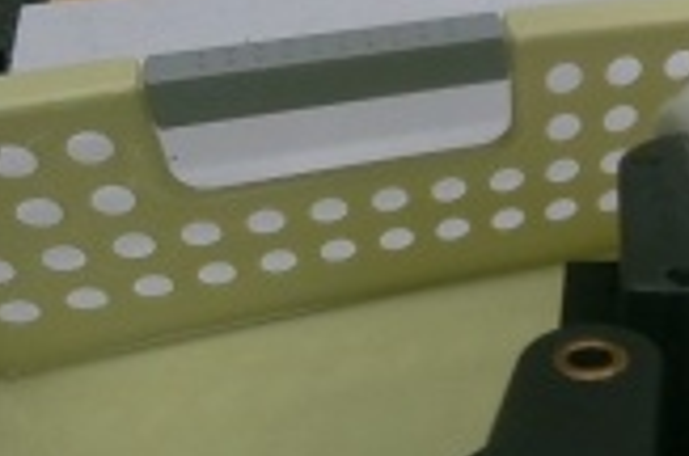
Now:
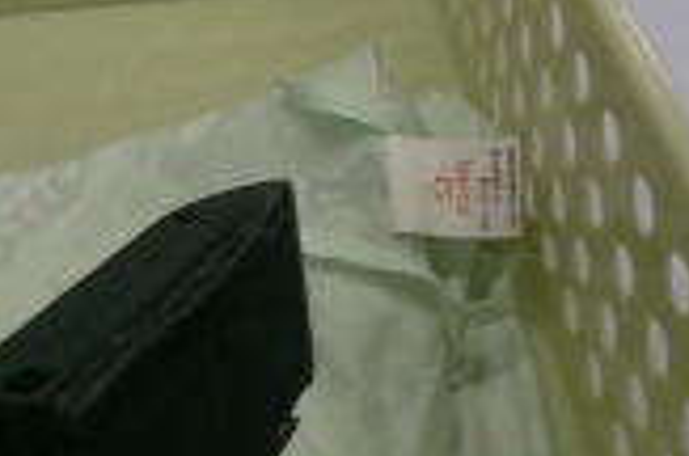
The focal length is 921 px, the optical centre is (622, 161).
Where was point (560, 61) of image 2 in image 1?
out of view
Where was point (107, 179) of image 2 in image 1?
out of view
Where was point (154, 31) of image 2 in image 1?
[453, 331]
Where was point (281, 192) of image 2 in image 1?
on the gripper
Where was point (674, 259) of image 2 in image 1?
out of view
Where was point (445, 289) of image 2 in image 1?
out of view
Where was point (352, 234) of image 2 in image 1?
out of view
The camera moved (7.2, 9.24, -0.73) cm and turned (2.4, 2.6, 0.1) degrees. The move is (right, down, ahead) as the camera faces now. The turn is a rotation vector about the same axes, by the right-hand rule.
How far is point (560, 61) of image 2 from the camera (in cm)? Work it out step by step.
Match in image 1: out of view, so can't triangulate
Depth ≈ 16.9 cm
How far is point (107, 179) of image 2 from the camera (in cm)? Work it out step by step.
Match in image 1: out of view, so can't triangulate
Depth ≈ 18.7 cm
